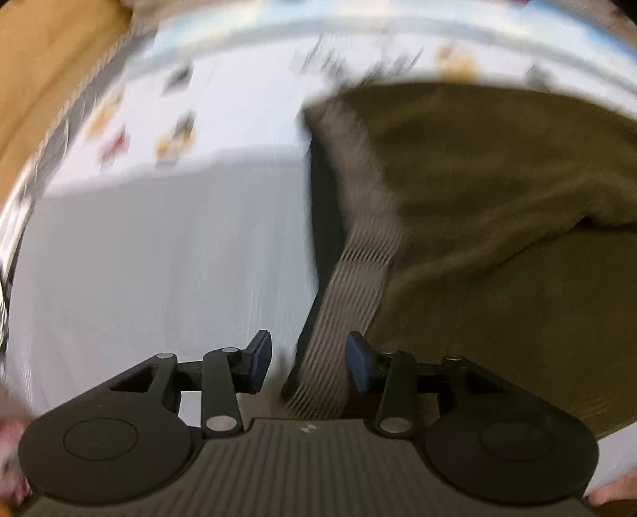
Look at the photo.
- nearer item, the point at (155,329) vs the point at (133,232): point at (155,329)
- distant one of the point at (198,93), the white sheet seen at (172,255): point at (198,93)
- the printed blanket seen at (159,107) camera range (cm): 37.9
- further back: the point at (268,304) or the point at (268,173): point at (268,173)
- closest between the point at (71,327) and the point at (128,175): point at (71,327)
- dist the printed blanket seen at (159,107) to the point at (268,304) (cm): 38.1
